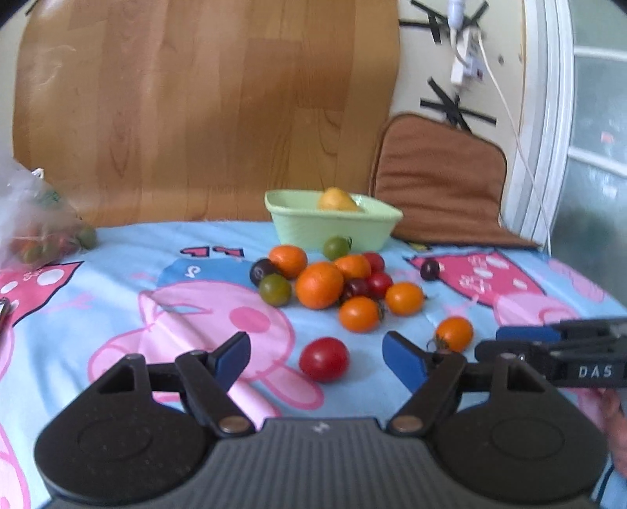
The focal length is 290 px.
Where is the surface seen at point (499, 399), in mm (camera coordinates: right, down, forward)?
(47, 34, 61)

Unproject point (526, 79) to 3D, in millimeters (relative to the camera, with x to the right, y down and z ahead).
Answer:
(534, -493, 490)

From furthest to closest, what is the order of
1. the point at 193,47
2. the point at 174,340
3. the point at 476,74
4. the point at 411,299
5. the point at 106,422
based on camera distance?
the point at 476,74 → the point at 193,47 → the point at 411,299 → the point at 174,340 → the point at 106,422

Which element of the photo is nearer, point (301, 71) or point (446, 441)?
point (446, 441)

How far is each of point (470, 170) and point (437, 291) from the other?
16.34 inches

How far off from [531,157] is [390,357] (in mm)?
737

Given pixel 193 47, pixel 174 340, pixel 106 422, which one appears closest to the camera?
pixel 106 422

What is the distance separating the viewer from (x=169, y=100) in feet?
1.21

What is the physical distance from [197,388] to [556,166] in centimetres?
76.7

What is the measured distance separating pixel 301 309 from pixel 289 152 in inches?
13.09

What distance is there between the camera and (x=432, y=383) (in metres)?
0.08

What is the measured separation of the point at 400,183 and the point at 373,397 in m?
0.46

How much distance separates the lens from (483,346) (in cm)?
17.5

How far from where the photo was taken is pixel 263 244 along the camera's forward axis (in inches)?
14.34

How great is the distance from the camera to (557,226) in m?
0.52

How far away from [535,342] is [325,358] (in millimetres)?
135

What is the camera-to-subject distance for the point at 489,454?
0.143 ft

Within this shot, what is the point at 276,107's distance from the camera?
1.376 feet

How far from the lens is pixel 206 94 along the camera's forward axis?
37.8cm

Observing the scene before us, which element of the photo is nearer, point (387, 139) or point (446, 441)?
point (446, 441)

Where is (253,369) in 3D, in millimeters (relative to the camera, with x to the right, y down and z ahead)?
(-42, 63, 172)

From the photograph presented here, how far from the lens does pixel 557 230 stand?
0.52 metres

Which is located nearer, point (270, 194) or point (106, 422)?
point (106, 422)
